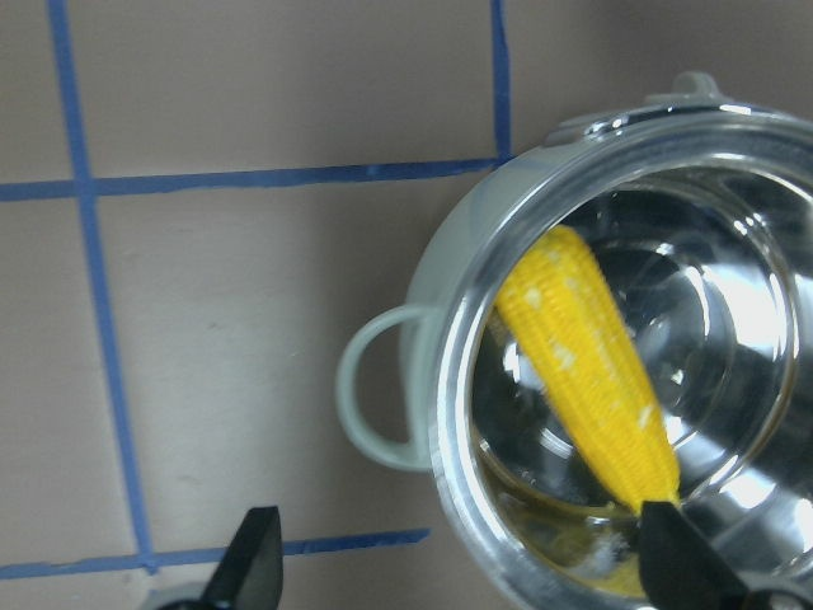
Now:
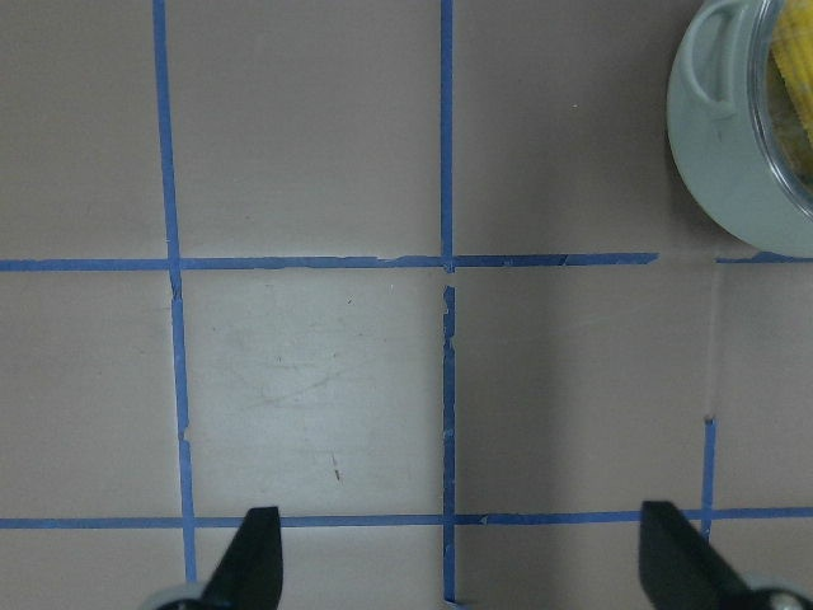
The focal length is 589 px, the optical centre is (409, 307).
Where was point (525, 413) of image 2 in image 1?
hidden
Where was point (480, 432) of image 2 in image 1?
hidden
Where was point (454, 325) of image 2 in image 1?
hidden
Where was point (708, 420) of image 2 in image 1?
hidden
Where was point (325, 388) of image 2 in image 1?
hidden
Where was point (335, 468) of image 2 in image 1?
hidden
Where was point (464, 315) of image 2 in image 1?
hidden
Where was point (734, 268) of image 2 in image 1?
hidden
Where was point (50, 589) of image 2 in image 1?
out of view
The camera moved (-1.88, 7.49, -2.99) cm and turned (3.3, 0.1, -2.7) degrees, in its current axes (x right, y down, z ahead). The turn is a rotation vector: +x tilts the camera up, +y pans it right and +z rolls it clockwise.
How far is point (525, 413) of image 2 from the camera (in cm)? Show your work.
In image 1: hidden, so can't triangulate
Depth ≈ 54.1 cm
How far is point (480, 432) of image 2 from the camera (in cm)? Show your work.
In image 1: hidden, so can't triangulate
Depth ≈ 54.3 cm
